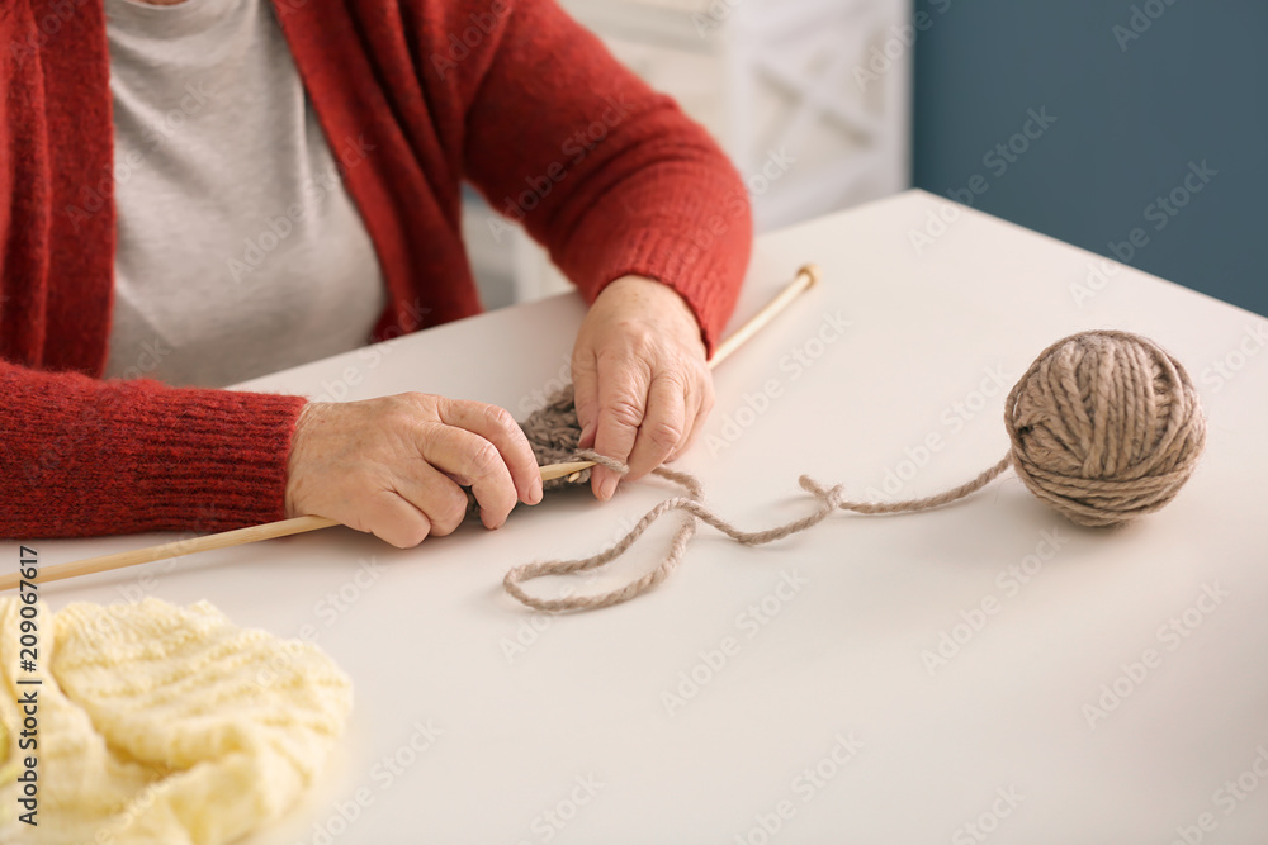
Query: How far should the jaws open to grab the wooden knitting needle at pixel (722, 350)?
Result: 0.8cm
